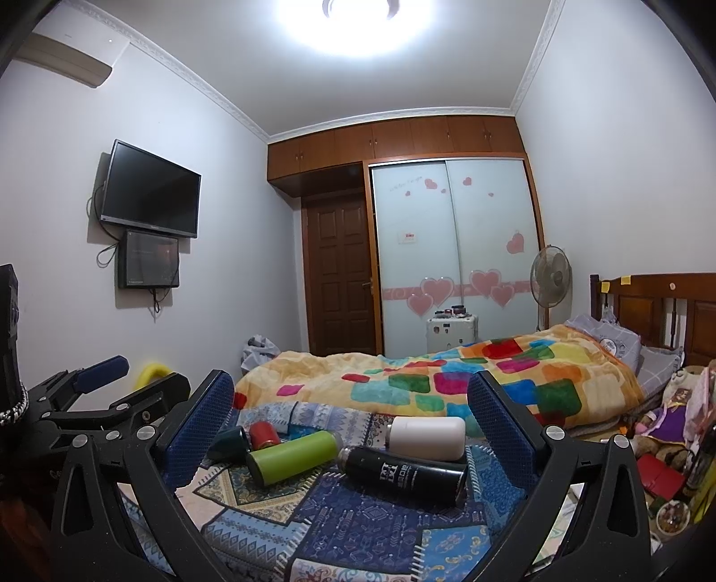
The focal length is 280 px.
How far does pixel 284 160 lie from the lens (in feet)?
8.298

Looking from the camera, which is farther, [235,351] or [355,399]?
[235,351]

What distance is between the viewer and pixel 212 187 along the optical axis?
1.768 metres

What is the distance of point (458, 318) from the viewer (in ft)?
6.111

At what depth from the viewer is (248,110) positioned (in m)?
1.972

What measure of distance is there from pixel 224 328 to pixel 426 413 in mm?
1621

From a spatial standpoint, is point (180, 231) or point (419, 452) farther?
point (180, 231)

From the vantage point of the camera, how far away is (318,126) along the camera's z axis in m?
2.396

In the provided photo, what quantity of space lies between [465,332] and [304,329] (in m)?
1.936

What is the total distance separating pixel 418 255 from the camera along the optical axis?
228.5 cm

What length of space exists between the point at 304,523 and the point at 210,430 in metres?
0.331

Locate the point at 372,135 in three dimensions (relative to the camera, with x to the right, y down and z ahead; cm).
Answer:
(21.5, -152.7, 229.7)

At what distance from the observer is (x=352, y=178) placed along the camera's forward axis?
2.724 metres

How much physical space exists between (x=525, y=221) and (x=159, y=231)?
270.6 centimetres

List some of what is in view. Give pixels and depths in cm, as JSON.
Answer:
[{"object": "dark green cup", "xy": [230, 443], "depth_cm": 43.8}]

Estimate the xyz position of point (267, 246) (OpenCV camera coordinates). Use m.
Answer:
(-0.800, -0.492, 2.582)

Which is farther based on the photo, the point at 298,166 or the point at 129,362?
the point at 298,166

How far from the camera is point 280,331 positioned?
8.993 feet
